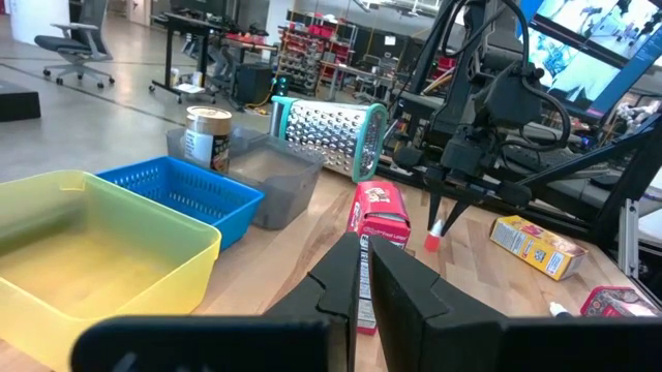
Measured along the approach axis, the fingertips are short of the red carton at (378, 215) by 16 centimeters.
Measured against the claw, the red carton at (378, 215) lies right.
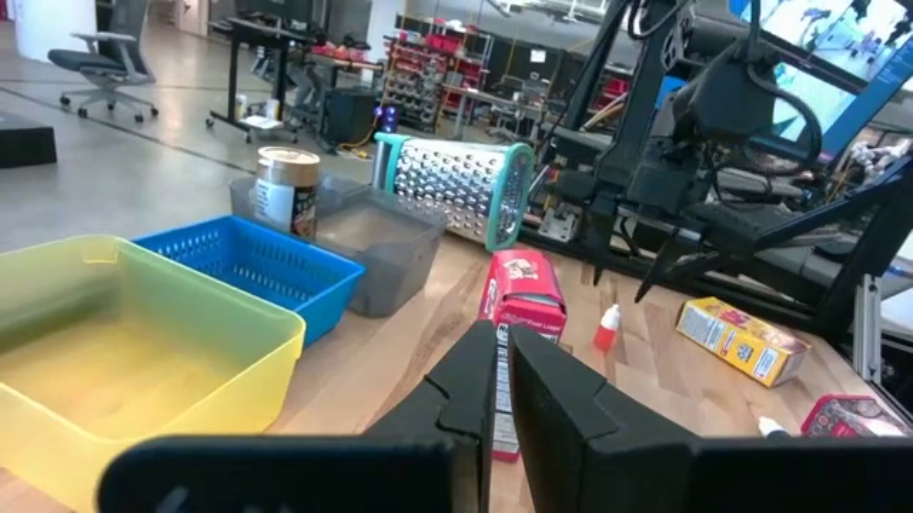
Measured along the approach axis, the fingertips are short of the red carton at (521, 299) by 16 centimeters.
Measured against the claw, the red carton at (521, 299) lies right.
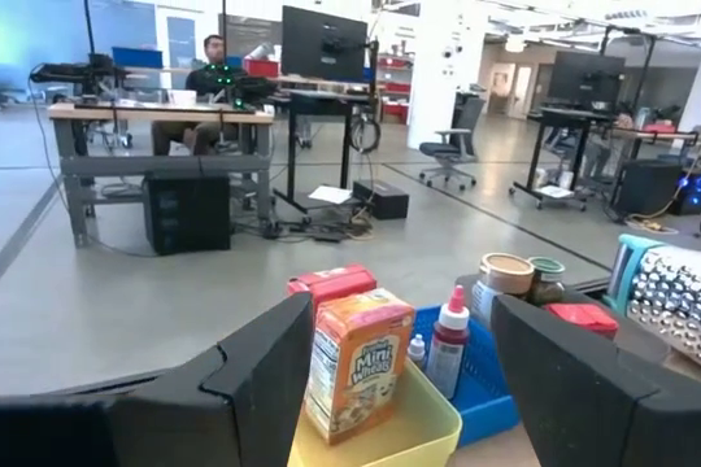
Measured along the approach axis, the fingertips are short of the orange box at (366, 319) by 19 centimeters.
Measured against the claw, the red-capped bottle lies right.
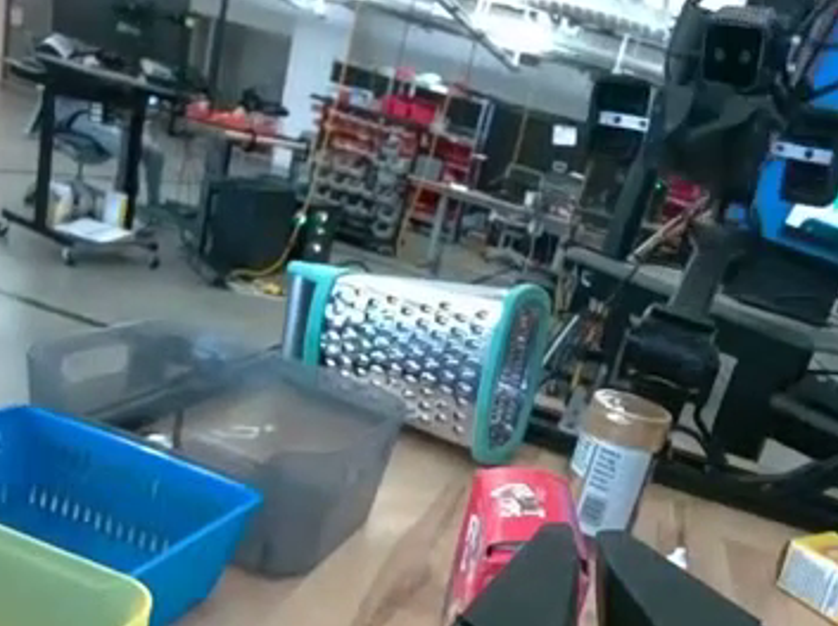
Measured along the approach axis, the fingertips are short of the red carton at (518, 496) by 19 centimeters.
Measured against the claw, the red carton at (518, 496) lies left.
